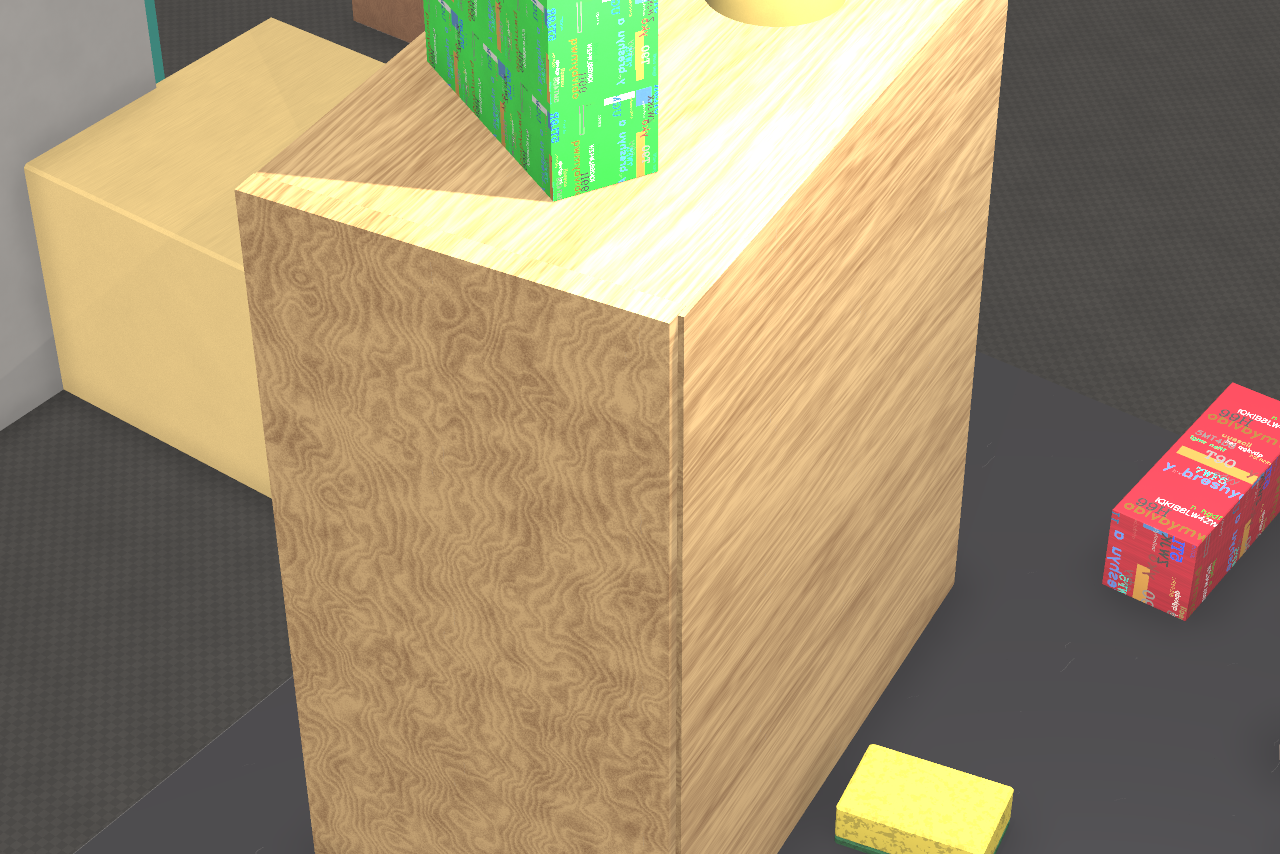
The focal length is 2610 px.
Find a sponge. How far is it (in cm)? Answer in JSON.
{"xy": [920, 808], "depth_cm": 172.0}
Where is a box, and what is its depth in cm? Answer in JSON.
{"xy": [1198, 505], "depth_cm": 190.1}
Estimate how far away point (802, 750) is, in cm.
171.9
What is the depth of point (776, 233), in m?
1.393
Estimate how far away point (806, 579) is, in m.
1.618
